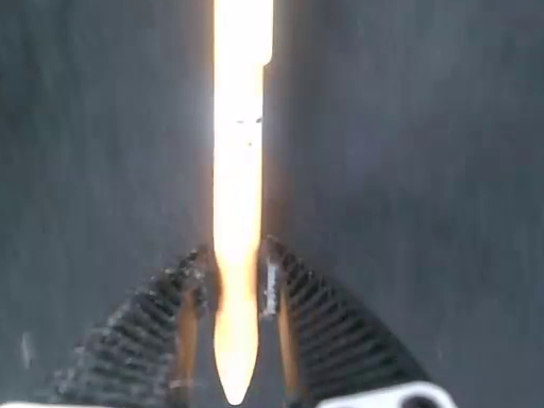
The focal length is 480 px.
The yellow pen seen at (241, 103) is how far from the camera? Around 12.2 cm.
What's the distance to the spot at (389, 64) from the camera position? Around 14.5 cm.
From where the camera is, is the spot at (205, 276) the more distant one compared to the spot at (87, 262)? No.
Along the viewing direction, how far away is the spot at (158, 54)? Around 13.7 cm.
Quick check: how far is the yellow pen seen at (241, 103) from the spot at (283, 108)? Around 2.6 cm.
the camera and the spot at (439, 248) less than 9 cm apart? No.
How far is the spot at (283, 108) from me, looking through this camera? Around 14.5 cm.
